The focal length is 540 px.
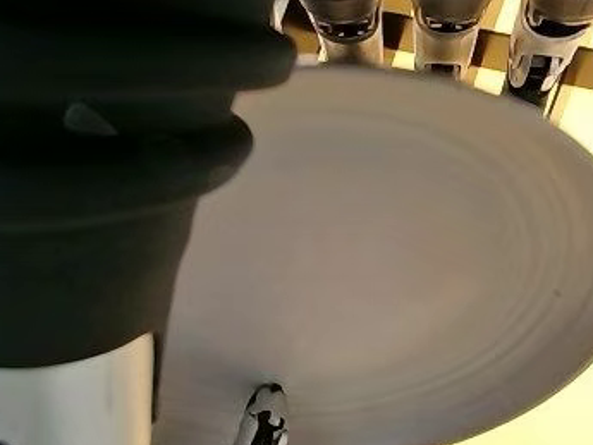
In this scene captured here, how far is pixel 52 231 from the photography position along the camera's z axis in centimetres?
8.2

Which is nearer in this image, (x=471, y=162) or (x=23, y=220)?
(x=23, y=220)

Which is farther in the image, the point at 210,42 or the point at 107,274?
the point at 107,274

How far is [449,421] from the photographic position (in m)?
0.245

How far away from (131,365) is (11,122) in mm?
55

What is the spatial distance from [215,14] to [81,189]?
2.7 cm

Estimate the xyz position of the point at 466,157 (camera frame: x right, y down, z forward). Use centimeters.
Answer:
(5.3, -2.0, 16.7)

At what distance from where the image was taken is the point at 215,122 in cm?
8.5

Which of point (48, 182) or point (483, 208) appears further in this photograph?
point (483, 208)

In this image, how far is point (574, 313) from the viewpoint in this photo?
0.650 ft

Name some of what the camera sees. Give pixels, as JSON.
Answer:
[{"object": "plate", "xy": [418, 279]}]

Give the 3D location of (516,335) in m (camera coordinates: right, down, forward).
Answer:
(0.092, 0.047, 0.215)

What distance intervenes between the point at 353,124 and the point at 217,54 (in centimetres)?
10.2

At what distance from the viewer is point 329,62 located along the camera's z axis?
15.2cm

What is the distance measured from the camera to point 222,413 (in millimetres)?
253

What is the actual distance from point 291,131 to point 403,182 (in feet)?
0.133

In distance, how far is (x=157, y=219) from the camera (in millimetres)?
90

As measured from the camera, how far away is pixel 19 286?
0.283ft
